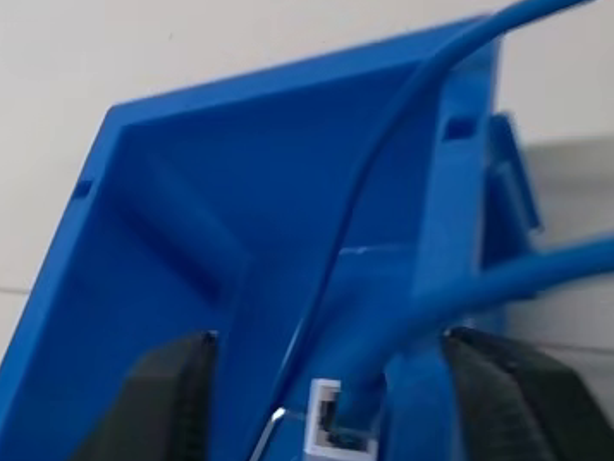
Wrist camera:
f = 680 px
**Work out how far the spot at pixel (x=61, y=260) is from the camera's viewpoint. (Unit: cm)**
The camera is 19.2cm from the spot at pixel (x=61, y=260).

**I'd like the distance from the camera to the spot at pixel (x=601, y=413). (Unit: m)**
I'd estimate 0.072m.

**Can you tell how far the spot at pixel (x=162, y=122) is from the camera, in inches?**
About 8.0in from the camera.

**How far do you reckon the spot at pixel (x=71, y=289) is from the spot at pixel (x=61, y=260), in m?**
roughly 0.009m

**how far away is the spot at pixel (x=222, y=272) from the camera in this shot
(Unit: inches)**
Looks like 9.7in.

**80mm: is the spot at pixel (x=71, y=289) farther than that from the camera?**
yes

